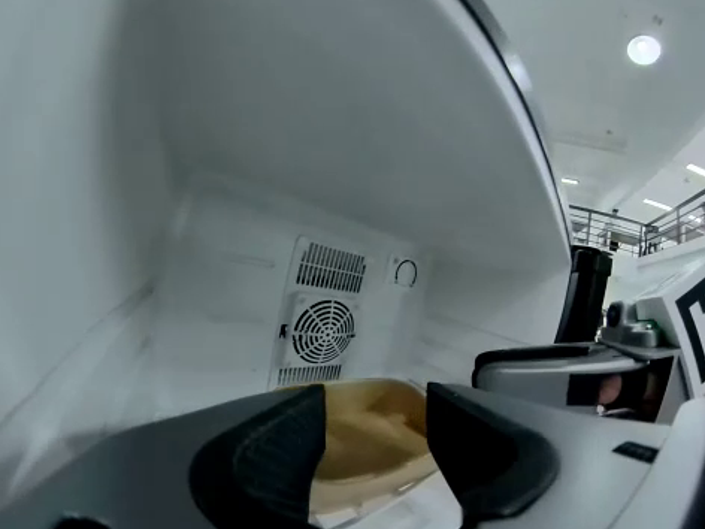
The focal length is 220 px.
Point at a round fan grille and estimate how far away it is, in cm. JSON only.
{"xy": [321, 335], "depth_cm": 25.2}
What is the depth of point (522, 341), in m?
0.250
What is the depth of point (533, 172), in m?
0.084
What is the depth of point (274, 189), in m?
0.187
